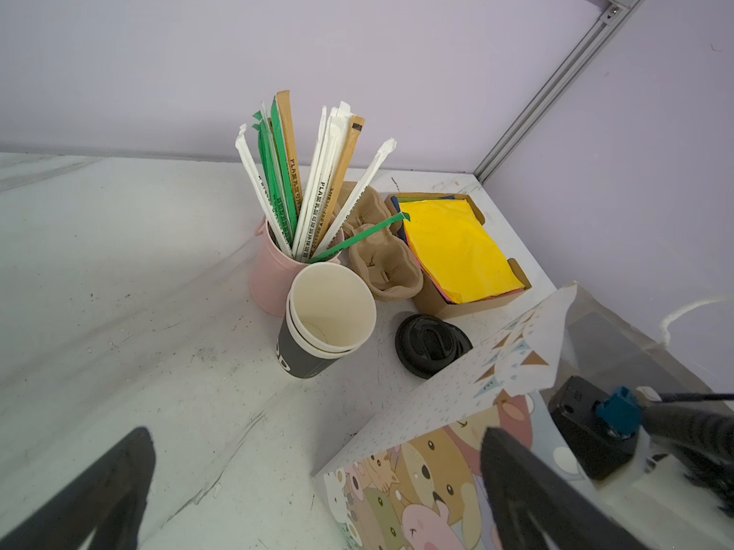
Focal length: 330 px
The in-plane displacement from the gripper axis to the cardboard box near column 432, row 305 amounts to 164 millimeters to the right and 187 millimeters down.
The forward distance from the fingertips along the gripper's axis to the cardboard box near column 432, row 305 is 346 millimeters.
